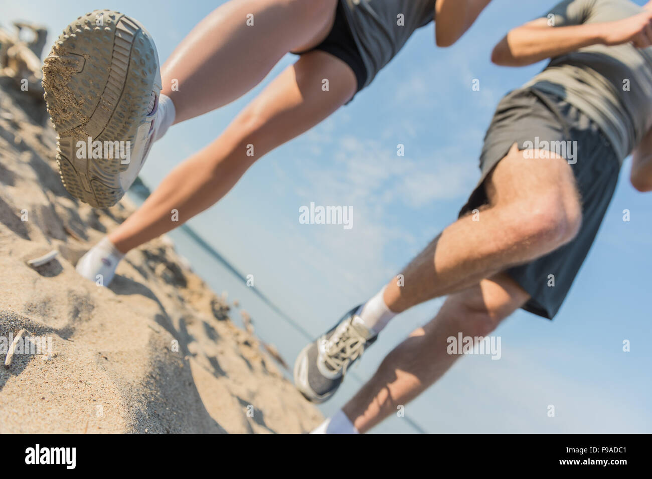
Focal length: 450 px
The white ankle sock at (336,426) lies at roughly 95.2 centimeters from the camera.
Pixel (601,61) appears at a camera distance of 95.9 centimeters.
Comparing the gray shorts and the gray and white running shoe at (102,104), the smaller distance from the camera belongs to the gray and white running shoe.
The white ankle sock at (336,426) and the gray shorts at (587,171) are 73.3 centimeters apart.
Of pixel (95,162) and pixel (580,39), the more distant from the viewpoint is pixel (580,39).
Between the gray and white running shoe at (102,104) and pixel (95,162), the distance is 8.4 centimeters.
Measured from the camera, pixel (269,34) is 71.6 centimeters away.
